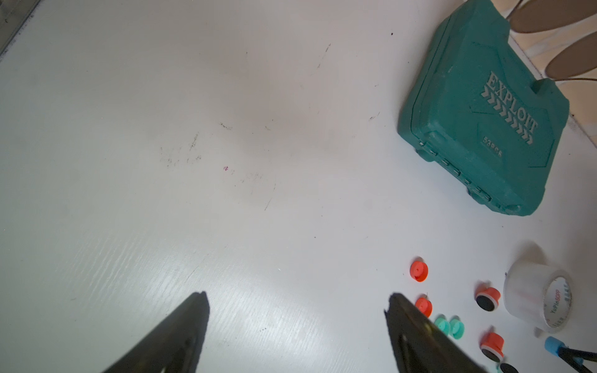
what depth is the spot at pixel (352, 159) at
Use a full sentence.
Answer: The distance between the camera and the spot at pixel (352, 159) comes out to 0.269m.
Given the spot at pixel (400, 320) and the spot at pixel (507, 83), return the one farther from the camera. Use a full sentence.
Answer: Of the two, the spot at pixel (400, 320) and the spot at pixel (507, 83), the farther is the spot at pixel (507, 83).
I need to know which is nearer the camera, the spot at pixel (367, 234) or the spot at pixel (288, 31). Use a full sentence.
Answer: Between the spot at pixel (367, 234) and the spot at pixel (288, 31), the one more in the foreground is the spot at pixel (288, 31).
Now determine: the spot at pixel (528, 352) or the spot at pixel (423, 241), which is farther from the camera? Use a full sentence.
Answer: Of the spot at pixel (528, 352) and the spot at pixel (423, 241), the one with the larger depth is the spot at pixel (528, 352).
